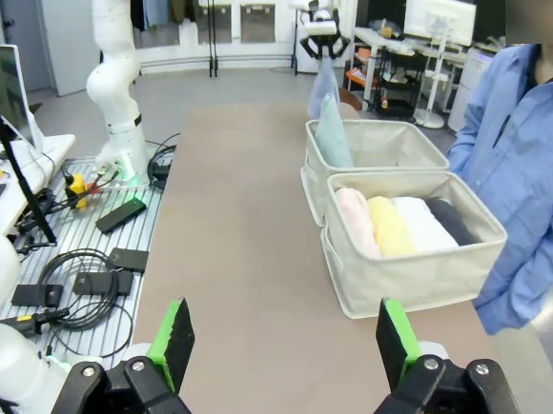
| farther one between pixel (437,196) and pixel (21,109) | pixel (21,109) |
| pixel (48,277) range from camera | 0.726 meters |
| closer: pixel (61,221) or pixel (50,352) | pixel (50,352) |
